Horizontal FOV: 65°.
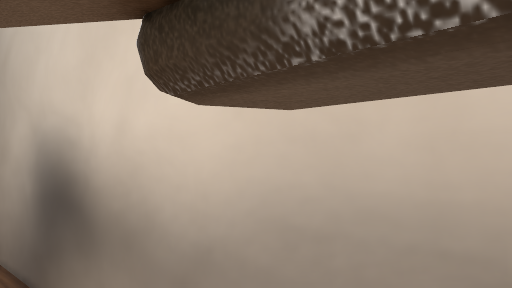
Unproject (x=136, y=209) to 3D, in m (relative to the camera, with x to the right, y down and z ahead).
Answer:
(-0.354, 0.194, 1.189)

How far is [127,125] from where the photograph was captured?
1.208m

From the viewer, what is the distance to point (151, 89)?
1125mm

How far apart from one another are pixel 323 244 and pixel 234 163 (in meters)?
0.277

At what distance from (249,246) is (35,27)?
134.1 cm

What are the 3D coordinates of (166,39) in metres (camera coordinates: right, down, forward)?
(-0.060, -0.070, 0.270)

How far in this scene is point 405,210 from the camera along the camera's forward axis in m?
0.670

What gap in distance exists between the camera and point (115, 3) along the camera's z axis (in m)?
0.275

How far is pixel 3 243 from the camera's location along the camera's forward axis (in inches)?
76.32

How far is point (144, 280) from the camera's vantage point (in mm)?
1171

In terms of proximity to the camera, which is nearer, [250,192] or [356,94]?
[356,94]

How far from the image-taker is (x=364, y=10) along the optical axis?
154 millimetres

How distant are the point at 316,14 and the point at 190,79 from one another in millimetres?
129

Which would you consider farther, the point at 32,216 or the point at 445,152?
the point at 32,216

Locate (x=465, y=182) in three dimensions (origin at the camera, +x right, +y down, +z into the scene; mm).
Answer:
(319, 59, 610)

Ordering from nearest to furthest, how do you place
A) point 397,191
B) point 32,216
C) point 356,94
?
point 356,94 < point 397,191 < point 32,216

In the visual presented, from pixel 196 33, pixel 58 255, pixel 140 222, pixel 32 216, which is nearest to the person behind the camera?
pixel 196 33

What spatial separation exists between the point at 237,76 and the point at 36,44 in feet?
5.514

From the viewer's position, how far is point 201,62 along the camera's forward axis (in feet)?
0.825

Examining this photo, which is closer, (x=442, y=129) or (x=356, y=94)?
(x=356, y=94)

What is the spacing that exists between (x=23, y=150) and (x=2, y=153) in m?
0.263

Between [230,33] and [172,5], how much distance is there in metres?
0.068

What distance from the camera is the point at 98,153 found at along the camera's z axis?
1325 millimetres
